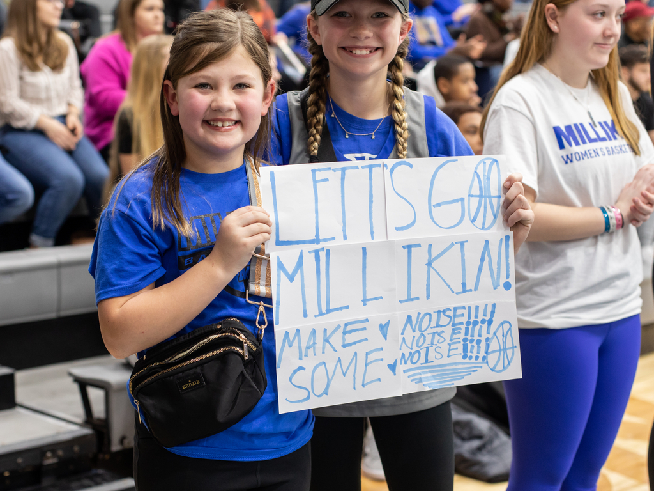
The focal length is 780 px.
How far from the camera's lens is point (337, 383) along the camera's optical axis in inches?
47.9

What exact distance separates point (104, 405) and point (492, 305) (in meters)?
1.78

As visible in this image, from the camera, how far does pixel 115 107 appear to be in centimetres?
384

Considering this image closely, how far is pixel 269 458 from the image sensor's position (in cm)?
114

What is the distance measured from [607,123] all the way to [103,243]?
3.57ft

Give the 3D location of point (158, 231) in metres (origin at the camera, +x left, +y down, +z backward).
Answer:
(0.23, -0.02, -1.08)

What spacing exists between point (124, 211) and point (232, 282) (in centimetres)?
18

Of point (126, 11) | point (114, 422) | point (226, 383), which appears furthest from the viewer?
point (126, 11)

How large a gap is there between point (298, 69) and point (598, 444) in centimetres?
351

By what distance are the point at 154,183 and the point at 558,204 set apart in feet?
2.83

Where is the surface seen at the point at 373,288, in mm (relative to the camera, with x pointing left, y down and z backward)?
(-73, 67, -1234)

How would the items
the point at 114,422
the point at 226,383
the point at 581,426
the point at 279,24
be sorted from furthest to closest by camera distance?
the point at 279,24
the point at 114,422
the point at 581,426
the point at 226,383

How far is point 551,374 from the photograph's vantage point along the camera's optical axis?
1546mm

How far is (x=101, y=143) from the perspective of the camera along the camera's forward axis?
13.0 feet

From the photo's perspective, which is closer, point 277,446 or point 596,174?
point 277,446

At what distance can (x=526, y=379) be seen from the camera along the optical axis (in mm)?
1576

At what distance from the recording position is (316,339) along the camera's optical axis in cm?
119

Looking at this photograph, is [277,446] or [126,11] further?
[126,11]

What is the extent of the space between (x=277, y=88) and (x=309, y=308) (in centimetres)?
37

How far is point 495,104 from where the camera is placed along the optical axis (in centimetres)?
160

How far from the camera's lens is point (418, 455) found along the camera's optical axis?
133 centimetres

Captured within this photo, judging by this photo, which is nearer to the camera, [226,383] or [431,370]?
[226,383]

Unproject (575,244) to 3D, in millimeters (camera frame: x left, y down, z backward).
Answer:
(-494, -2, -1586)
